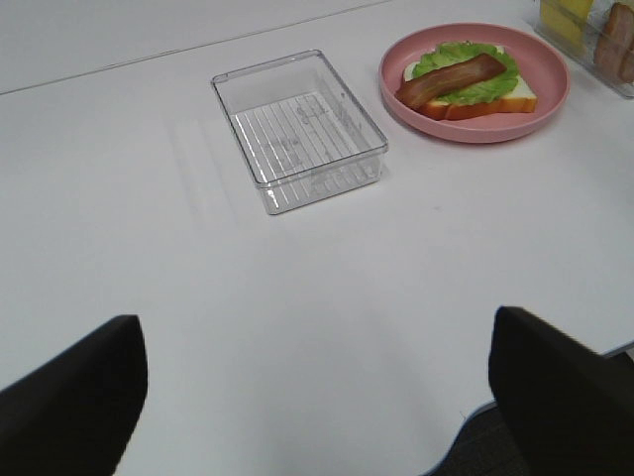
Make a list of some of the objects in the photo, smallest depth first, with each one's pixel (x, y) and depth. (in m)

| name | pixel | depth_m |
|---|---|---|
| white bread slice | [522, 98] | 0.537 |
| brown bacon strip | [416, 92] | 0.547 |
| brown bacon strip | [626, 71] | 0.551 |
| clear plastic basket | [302, 136] | 0.553 |
| brown bacon strip | [610, 51] | 0.557 |
| pink plate | [540, 64] | 0.582 |
| green lettuce leaf | [450, 54] | 0.588 |
| clear plastic basket | [578, 33] | 0.595 |

